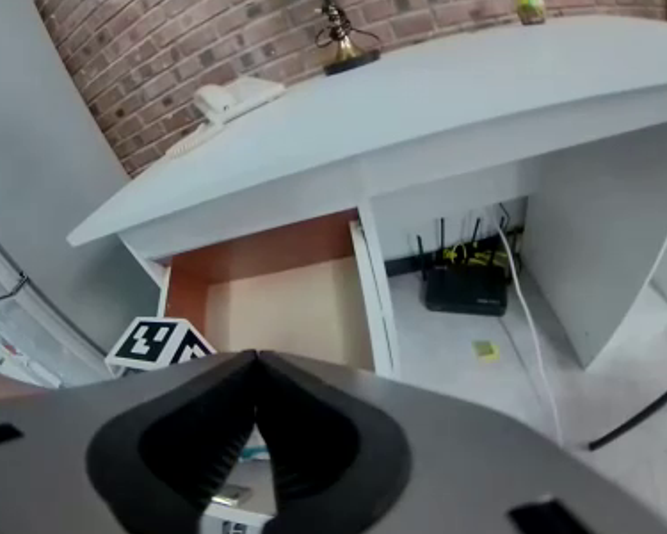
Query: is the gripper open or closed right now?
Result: closed, tips touching
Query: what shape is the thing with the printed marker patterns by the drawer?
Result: a cube
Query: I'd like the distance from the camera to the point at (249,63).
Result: roughly 22.0 inches
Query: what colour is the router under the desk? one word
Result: black
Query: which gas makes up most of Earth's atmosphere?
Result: nitrogen
